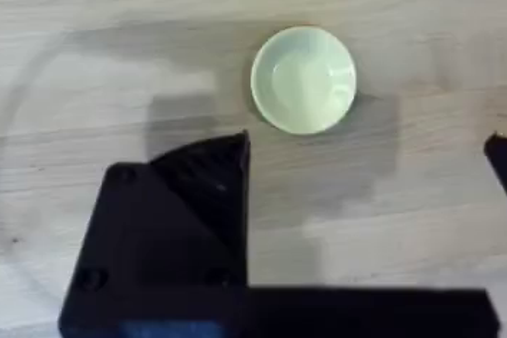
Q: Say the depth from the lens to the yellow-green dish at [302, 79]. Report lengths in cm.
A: 39
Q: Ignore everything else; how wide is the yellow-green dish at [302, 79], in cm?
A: 8
